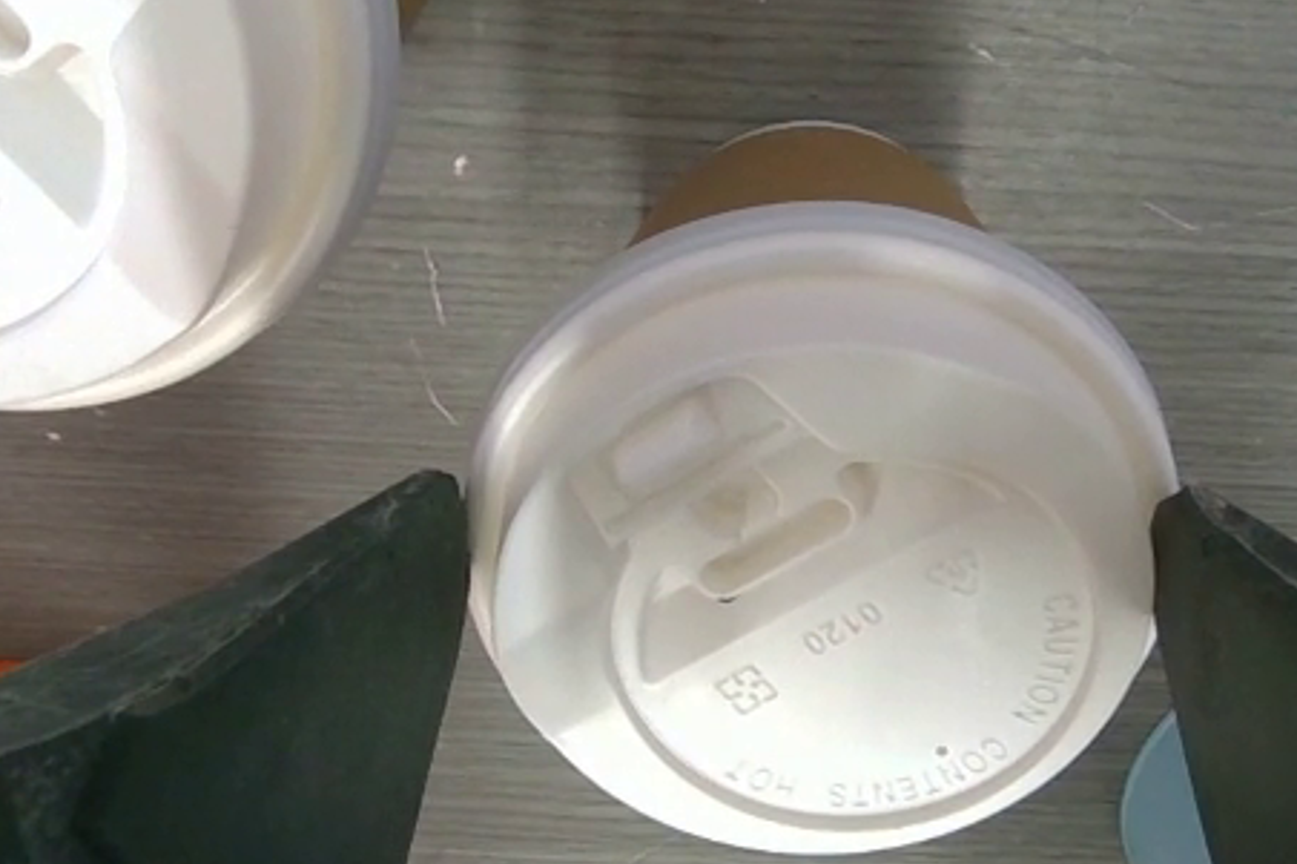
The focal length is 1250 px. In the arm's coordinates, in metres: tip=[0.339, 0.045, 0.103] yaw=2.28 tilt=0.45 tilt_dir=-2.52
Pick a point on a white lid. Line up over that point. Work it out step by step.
White lid: pixel (824, 466)
Where the gripper would land: (806, 504)
Error right in the image: about 0.002 m
Error up in the image: about 0.013 m
Image right, in the arm's axes = (cos(yaw), sin(yaw)) = (cos(2.28), sin(2.28)) = (-0.651, 0.759)
Image up, in the arm's axes = (-sin(yaw), cos(yaw)) = (-0.759, -0.651)
Move = error right * image right + error up * image up = 0.002 * (-0.651, 0.759) + 0.013 * (-0.759, -0.651) = (-0.011, -0.007) m
Target = tip + move = (0.339, 0.045) + (-0.011, -0.007) = (0.328, 0.038) m
Length of the move = sqrt((-0.011)^2 + (-0.007)^2) = 0.013 m
Lined up before the move (within 0.02 m)? 0.013 < 0.02, so yes
